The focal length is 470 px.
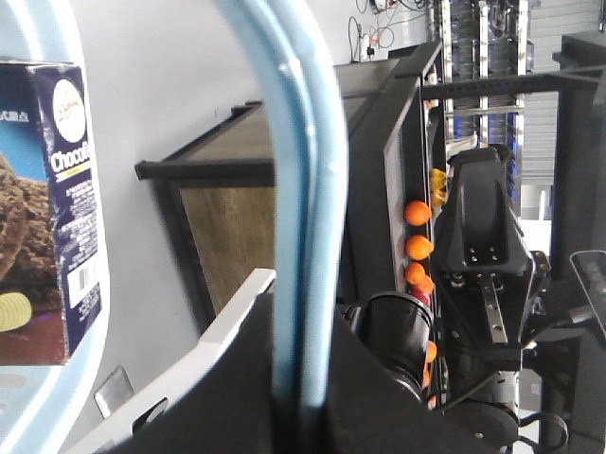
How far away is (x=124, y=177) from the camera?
3.841 ft

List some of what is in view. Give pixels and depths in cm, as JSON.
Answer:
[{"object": "cookies", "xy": [52, 189], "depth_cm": 21.9}, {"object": "handle", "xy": [303, 170], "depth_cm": 7.8}]

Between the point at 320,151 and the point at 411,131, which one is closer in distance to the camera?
the point at 320,151

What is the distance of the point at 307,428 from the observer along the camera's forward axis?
0.078m

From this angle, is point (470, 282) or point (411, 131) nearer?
point (470, 282)

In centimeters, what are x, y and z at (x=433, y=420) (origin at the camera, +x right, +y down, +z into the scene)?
(2.0, 3.0, 6.6)

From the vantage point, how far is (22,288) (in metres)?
0.222

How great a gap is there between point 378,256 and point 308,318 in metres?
1.091

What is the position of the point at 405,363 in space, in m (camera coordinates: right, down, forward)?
(0.081, 0.112, 0.331)

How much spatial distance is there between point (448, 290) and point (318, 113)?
0.933 ft

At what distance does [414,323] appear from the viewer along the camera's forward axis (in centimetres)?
34.6

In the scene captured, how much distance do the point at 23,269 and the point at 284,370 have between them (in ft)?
0.620

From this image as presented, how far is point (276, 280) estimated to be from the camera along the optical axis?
7.6cm

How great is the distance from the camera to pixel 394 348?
1.098 feet

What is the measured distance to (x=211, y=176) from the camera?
1137 mm

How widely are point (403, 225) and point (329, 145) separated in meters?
1.578

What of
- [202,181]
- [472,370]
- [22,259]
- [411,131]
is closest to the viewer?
[22,259]

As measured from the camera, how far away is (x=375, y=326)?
0.359 metres
